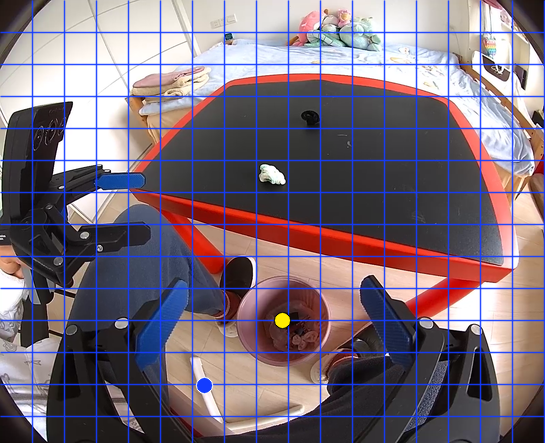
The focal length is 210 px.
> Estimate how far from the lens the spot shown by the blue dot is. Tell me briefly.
Depth: 485 millimetres.
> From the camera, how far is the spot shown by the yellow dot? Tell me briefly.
Around 576 millimetres.
